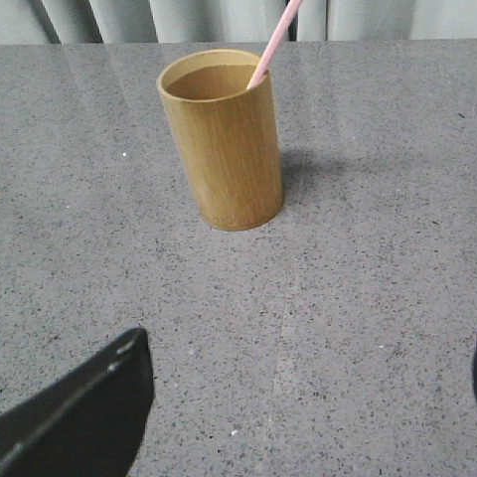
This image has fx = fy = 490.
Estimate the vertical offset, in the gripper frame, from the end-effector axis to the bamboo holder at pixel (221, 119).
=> 2.0 centimeters up
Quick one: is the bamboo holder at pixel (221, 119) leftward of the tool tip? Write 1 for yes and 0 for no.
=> 1
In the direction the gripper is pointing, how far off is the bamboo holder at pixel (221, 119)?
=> 25.1 centimeters
